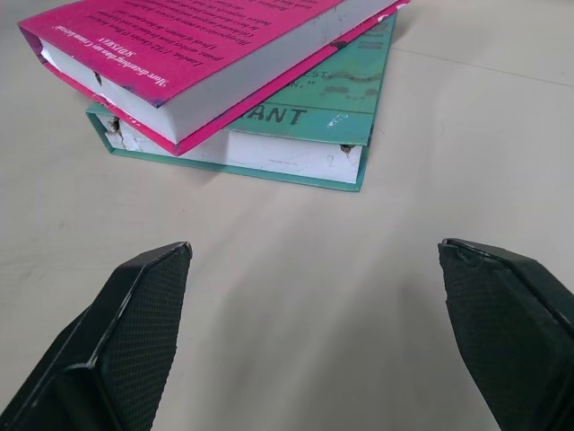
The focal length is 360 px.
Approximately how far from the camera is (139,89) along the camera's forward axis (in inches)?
5.99

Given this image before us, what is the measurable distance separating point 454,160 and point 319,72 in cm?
9.2

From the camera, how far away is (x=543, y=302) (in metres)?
0.063

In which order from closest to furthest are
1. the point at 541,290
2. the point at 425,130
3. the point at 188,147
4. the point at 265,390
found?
the point at 541,290
the point at 265,390
the point at 188,147
the point at 425,130

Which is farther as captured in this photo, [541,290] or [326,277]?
[326,277]

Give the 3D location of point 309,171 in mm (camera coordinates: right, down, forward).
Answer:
(15, -23, 185)

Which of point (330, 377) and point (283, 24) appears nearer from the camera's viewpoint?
point (330, 377)

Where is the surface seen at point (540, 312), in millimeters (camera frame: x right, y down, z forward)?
(46, 17, 62)

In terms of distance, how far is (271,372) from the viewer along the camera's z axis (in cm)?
12.9

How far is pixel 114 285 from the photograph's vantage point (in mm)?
69

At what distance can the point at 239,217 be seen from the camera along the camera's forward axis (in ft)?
0.578

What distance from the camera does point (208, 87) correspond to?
0.521 feet

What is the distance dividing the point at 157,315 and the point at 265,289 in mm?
77

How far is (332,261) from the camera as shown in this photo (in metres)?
0.157

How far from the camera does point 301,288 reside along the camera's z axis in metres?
0.150

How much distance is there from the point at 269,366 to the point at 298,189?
0.092m

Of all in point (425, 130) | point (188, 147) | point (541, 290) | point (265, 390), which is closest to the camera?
point (541, 290)

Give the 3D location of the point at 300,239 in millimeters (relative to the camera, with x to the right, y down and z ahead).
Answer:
(8, 10, 166)

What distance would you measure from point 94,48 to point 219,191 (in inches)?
3.90

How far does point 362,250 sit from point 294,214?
38mm

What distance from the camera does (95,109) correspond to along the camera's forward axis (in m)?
0.195

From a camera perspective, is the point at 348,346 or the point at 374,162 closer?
the point at 348,346

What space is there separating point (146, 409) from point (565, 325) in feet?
0.255
